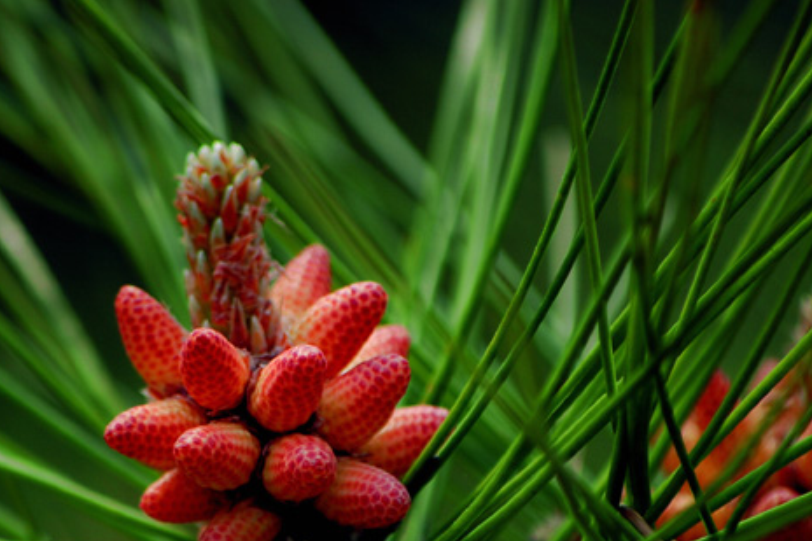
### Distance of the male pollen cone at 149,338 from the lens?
approximately 155 mm

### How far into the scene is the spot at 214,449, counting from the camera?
approximately 143 mm

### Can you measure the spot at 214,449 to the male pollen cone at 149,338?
approximately 20 mm

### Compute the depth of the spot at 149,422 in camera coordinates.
approximately 150 mm

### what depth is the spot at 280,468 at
approximately 146 mm

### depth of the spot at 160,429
approximately 151 mm

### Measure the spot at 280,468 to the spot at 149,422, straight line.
approximately 18 mm

